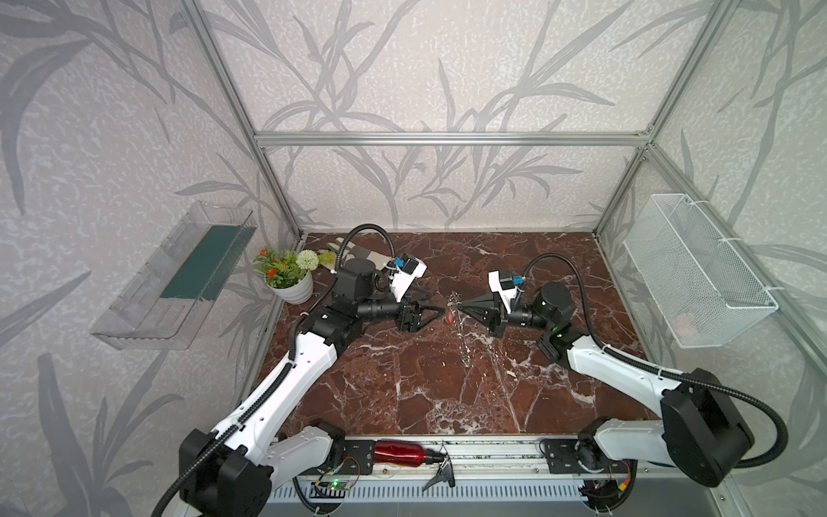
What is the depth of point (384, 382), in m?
0.870
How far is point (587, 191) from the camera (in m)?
1.160
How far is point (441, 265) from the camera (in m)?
1.152
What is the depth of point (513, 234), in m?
1.245
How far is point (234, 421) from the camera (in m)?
0.401
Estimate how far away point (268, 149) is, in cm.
101.1
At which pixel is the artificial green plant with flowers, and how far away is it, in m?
(284, 268), 0.884 m
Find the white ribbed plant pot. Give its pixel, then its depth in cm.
(297, 294), 97.4 cm
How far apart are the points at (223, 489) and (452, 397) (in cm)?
56.1
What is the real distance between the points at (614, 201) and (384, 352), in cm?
95.8
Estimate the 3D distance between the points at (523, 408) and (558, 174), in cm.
76.3
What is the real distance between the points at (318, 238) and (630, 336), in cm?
111.8
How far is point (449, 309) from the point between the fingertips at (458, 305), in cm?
2.2
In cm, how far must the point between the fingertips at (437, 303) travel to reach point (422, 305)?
8.3
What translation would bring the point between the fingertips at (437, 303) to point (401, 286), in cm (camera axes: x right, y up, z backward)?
-7.3, 4.3, 7.2
